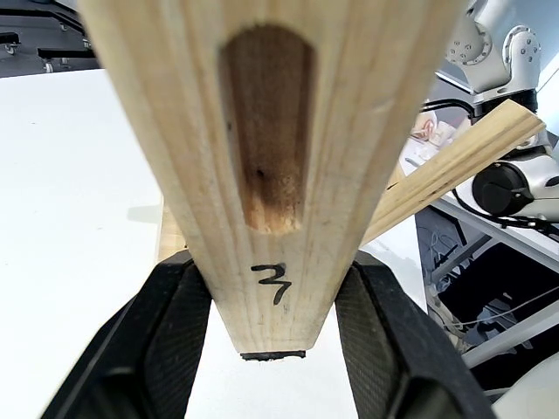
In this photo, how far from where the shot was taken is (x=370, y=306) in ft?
0.210

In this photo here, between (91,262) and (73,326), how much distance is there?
2.41 inches

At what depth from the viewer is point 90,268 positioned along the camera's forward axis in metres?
0.239

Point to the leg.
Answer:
(272, 175)

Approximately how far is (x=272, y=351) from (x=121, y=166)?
33.6 cm

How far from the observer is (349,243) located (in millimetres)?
64

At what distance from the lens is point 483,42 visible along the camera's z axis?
28.3 centimetres

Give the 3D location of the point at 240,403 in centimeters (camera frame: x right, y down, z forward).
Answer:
(-2.9, 13.3, 20.3)

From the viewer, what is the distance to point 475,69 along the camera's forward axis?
0.305 metres

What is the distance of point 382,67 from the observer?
39 mm

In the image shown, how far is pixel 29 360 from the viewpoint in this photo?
18.0 centimetres

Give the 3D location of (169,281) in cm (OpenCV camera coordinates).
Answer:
(-2.8, 1.3, 6.8)

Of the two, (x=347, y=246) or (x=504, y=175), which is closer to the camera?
(x=347, y=246)

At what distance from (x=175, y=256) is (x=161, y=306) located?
23mm

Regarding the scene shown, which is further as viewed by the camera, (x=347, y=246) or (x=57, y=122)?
(x=57, y=122)

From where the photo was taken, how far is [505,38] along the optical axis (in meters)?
0.278

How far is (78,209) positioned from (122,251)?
0.237 ft

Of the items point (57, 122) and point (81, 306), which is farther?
point (57, 122)
